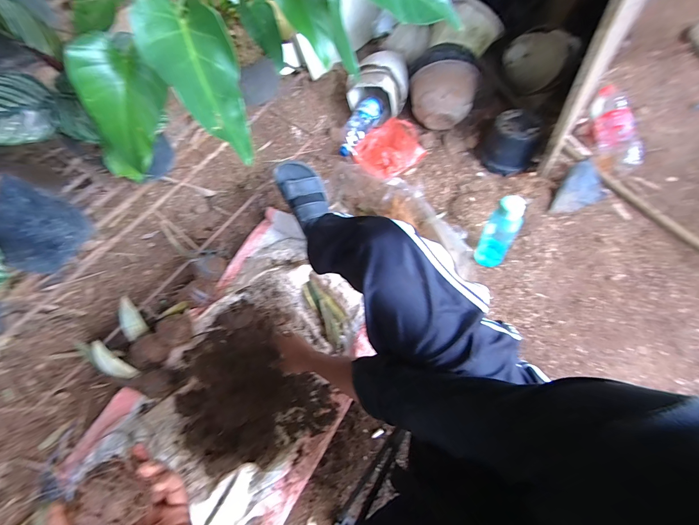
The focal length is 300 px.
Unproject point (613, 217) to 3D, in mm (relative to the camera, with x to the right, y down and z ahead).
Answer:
(754, -128, 844)

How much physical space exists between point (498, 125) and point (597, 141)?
1.135ft

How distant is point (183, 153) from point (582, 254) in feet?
4.242

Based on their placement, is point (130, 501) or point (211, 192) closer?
point (130, 501)

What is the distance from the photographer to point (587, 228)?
84.0 centimetres

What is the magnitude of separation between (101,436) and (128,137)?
27.56 inches

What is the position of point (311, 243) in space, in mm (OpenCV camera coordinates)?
(-58, -29, 450)

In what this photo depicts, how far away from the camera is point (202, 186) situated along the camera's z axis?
3.314ft

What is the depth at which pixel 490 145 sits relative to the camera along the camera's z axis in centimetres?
87.1

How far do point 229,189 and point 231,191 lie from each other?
1.9cm

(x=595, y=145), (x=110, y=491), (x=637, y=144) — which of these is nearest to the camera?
(x=110, y=491)

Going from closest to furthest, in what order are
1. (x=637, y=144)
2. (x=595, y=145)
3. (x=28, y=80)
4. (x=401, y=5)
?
1. (x=401, y=5)
2. (x=28, y=80)
3. (x=637, y=144)
4. (x=595, y=145)

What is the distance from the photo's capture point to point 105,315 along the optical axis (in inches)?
33.12

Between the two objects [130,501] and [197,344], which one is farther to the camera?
[197,344]

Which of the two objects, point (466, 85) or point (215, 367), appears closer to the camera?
point (215, 367)

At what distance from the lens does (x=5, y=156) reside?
0.988 m

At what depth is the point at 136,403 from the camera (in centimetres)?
74.1

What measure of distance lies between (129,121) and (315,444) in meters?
0.709

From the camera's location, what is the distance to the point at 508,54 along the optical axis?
994 mm

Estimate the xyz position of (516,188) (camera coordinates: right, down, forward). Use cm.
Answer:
(50.0, -22.0, 88.3)

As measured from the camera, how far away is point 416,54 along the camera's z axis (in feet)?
3.549

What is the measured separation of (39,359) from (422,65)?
4.751 feet

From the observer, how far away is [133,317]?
758 millimetres
